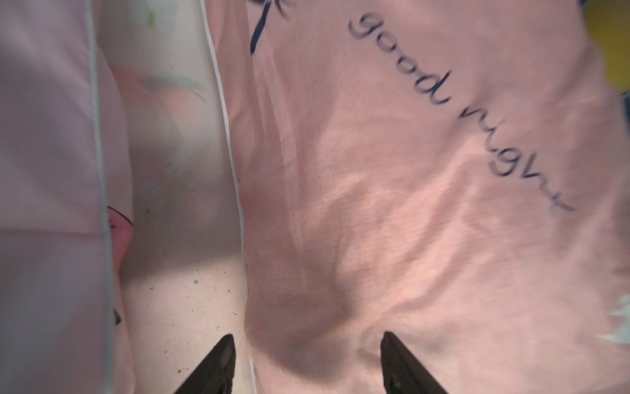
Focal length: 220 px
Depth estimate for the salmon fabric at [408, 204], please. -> ~11.8 centimetres.
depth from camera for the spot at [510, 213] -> ~12.4 centimetres.
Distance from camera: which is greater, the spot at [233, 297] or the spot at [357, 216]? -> The spot at [233, 297].
